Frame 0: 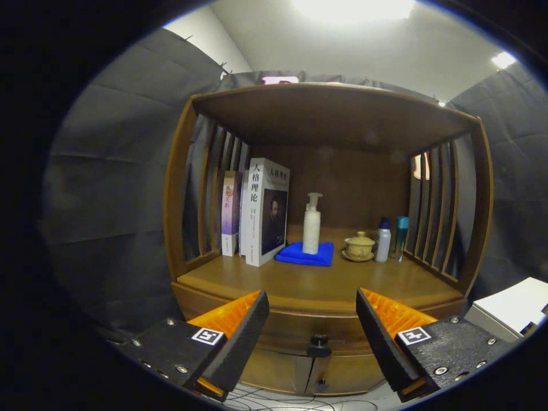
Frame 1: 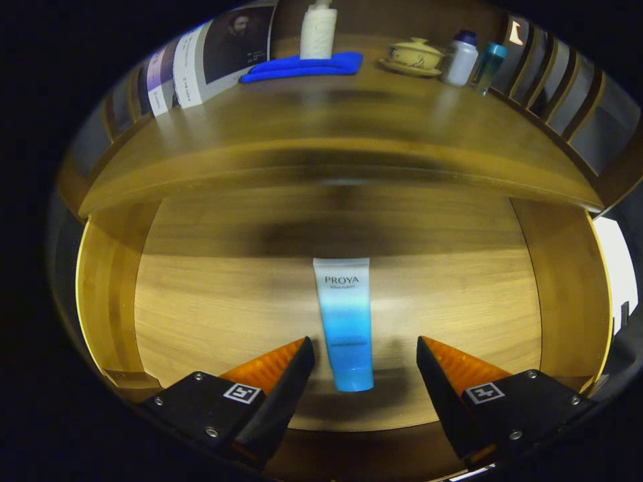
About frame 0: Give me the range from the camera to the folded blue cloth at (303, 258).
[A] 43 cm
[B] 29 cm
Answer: [A]
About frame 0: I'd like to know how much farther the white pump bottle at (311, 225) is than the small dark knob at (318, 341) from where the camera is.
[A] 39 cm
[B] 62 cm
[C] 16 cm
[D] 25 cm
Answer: [D]
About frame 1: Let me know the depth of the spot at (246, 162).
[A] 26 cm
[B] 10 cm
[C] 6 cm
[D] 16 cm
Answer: [B]
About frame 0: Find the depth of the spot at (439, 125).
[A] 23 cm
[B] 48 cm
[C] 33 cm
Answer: [A]
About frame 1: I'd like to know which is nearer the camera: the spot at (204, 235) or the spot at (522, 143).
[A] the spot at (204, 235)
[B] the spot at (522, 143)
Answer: [B]
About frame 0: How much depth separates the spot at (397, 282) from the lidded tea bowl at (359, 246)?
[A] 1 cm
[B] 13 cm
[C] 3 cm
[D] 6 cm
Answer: [B]
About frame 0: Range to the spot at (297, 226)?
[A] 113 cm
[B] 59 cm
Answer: [B]
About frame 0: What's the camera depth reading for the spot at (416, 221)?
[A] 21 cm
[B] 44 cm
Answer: [B]
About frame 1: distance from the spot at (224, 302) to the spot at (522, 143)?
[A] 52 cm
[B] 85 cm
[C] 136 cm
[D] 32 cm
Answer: [D]
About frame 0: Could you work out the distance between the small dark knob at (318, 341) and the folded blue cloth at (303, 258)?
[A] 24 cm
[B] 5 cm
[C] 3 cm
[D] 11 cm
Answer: [A]
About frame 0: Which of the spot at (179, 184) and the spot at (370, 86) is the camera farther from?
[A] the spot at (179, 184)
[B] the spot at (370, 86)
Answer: [B]
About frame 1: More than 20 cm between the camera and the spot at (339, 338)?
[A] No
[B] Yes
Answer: [A]
